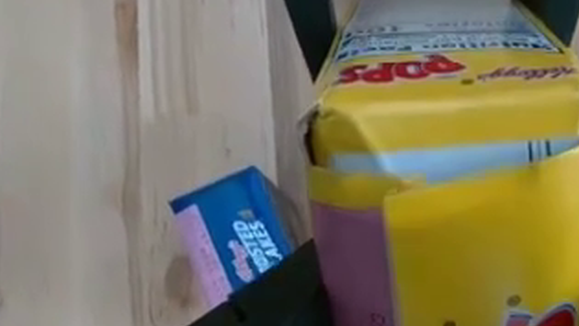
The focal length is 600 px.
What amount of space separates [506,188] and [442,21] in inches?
1.80

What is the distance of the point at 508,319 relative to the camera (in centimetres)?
7.1

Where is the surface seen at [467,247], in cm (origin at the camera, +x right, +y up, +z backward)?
(2.1, -1.0, -6.8)

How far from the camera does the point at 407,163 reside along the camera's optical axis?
6.7cm

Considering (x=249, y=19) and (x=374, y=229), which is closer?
(x=374, y=229)

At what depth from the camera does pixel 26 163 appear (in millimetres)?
428

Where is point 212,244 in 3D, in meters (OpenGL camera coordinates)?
(-0.032, -0.035, -0.275)

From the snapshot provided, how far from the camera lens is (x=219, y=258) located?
0.898ft

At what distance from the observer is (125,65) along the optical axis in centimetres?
43.3

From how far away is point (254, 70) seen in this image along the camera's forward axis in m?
0.421

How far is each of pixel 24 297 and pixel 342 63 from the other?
1.241 feet

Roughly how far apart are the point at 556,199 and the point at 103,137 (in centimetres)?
39.0

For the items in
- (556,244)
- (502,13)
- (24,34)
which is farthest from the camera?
(24,34)

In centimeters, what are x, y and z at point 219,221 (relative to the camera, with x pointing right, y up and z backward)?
(-2.9, -2.6, -27.6)

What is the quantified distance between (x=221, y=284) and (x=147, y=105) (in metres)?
0.190

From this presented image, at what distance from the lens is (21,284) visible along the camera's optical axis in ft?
1.352

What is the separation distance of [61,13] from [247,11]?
127 millimetres

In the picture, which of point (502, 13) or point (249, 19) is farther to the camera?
point (249, 19)

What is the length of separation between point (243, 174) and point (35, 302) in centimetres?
20.2

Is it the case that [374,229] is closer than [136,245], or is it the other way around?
[374,229]

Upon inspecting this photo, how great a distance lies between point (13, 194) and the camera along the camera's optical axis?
0.424 m

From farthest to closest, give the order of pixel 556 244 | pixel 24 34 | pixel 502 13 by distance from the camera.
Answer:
1. pixel 24 34
2. pixel 502 13
3. pixel 556 244

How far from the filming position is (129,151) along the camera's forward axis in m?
0.421
